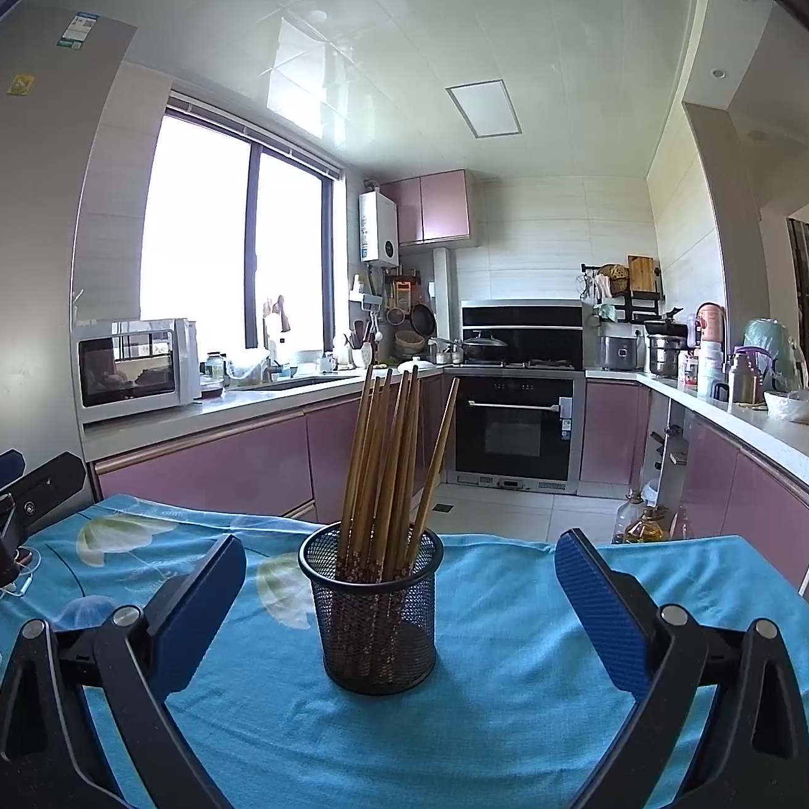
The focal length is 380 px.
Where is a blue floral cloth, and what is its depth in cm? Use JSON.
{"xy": [519, 716], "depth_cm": 18.3}
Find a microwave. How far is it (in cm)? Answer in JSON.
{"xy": [135, 368], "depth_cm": 83.0}
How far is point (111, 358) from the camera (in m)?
0.768
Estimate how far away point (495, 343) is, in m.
2.484
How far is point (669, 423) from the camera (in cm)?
136.4
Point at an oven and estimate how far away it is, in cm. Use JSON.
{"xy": [510, 430], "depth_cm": 236.9}
